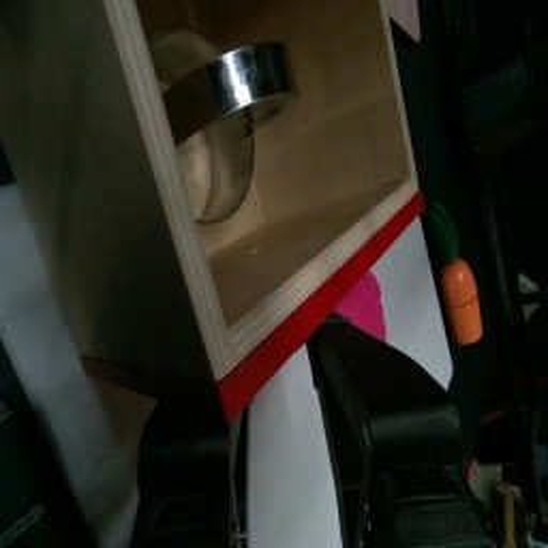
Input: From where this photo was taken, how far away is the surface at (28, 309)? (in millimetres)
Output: The camera is separated from the surface at (28, 309) by 90 mm.
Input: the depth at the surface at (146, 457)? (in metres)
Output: Seen from the camera, the surface at (146, 457) lies at a depth of 0.073 m.
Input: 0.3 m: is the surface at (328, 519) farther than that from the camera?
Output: nope
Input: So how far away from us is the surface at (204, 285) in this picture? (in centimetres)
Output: The estimated depth of the surface at (204, 285) from the camera is 6.2 cm.
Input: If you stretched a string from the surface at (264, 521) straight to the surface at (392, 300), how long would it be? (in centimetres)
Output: The surface at (264, 521) and the surface at (392, 300) sit about 14.1 cm from each other.
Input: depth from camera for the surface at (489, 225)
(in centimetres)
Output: The surface at (489, 225) has a depth from the camera of 42.4 cm.
